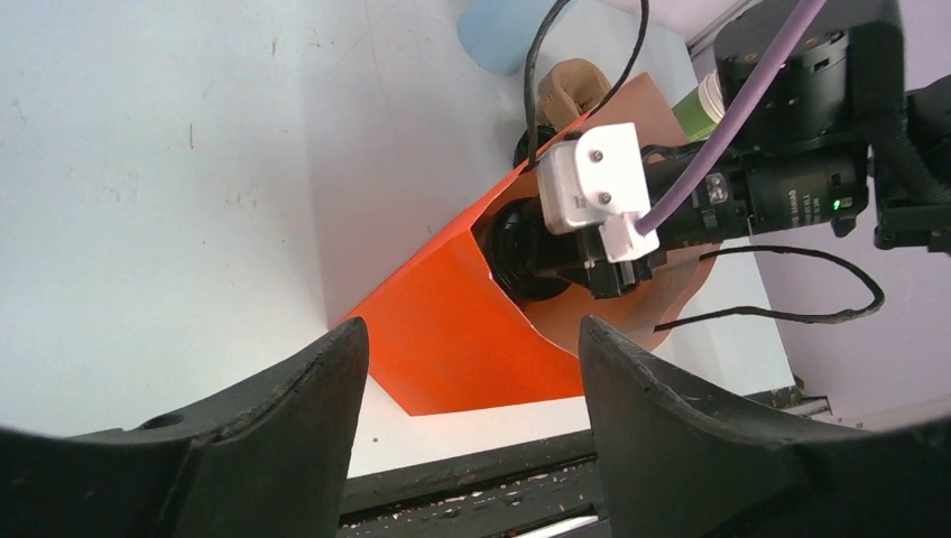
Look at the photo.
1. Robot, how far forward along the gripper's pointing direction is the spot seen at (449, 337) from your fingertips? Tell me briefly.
Close to 7.3 cm.
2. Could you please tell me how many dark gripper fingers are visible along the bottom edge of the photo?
Two gripper fingers
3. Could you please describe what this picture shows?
A wrist camera view shows two dark gripper fingers near an open orange box on a white surface, with a black robotic arm with a white fitting reaching into the box and a few other objects behind it.
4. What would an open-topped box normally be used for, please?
Holding or storing items
